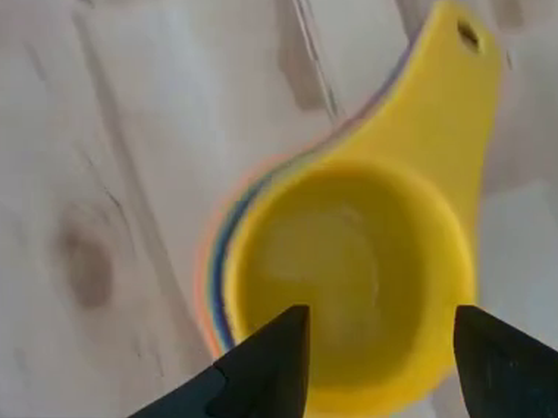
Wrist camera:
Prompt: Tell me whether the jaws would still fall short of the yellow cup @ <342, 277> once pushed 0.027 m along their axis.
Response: yes

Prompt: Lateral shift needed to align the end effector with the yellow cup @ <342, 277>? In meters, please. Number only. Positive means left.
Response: +0.011

